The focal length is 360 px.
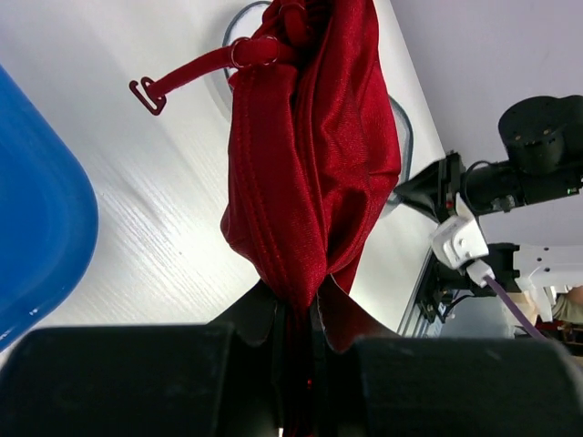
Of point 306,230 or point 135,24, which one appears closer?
point 306,230

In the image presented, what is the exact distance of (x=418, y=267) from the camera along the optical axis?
654 millimetres

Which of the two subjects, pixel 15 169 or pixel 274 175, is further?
pixel 15 169

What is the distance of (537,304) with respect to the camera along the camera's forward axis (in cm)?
104.3

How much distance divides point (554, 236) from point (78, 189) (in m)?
1.012

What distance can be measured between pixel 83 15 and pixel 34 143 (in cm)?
19.3

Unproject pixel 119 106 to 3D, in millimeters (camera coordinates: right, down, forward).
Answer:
(-140, -89, 279)

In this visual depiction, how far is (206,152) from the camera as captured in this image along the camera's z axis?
0.335 meters

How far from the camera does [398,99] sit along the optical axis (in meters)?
0.664

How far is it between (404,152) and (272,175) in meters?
0.607

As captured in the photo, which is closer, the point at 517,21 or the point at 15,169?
the point at 15,169

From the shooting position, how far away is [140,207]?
0.284 meters

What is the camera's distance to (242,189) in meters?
0.097

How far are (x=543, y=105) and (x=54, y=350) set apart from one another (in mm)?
415

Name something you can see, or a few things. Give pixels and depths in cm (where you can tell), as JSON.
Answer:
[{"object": "dark-red bra", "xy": [310, 155], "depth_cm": 9.8}, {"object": "hooked strap", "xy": [182, 77]}]

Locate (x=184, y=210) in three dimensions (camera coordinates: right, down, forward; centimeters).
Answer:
(-9.8, -0.7, 31.3)

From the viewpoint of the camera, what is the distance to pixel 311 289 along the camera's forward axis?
0.096 m

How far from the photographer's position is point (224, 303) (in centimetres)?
33.4
